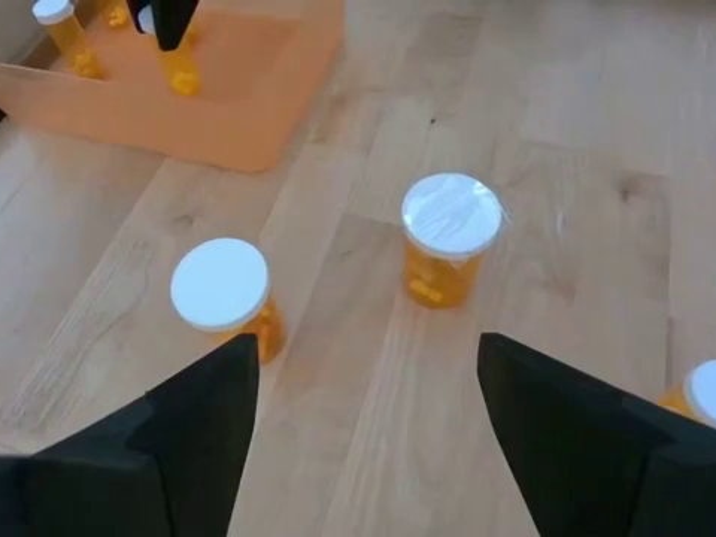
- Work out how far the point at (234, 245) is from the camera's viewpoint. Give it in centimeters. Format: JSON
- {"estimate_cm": 22.0}
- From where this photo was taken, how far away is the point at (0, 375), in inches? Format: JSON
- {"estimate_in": 10.3}
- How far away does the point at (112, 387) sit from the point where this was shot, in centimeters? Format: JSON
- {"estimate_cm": 25.6}
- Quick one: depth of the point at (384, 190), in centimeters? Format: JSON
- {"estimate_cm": 31.4}
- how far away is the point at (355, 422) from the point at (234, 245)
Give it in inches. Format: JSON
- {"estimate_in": 4.2}
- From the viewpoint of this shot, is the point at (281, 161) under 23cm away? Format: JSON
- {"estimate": false}
